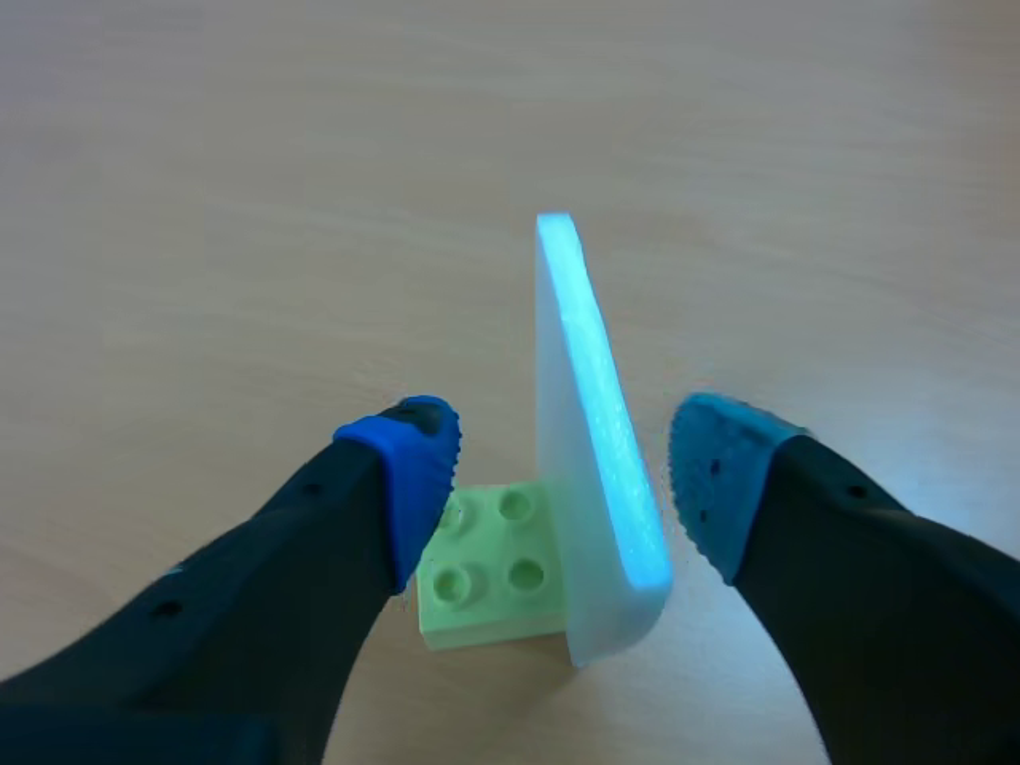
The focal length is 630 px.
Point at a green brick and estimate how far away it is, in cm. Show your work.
Position in the image: (486, 579)
Endpoints: (480, 486), (494, 641)
Apparent span = √((494 - 480)² + (641 - 486)²) = 156 px
Actual span ≈ 4.0 cm
Distance from the camera = focal length · actual span / apparent span = 630 · 4.0 / 156 = 16.2 cm
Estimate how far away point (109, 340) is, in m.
0.218
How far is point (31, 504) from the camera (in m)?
0.184
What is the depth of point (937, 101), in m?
0.290
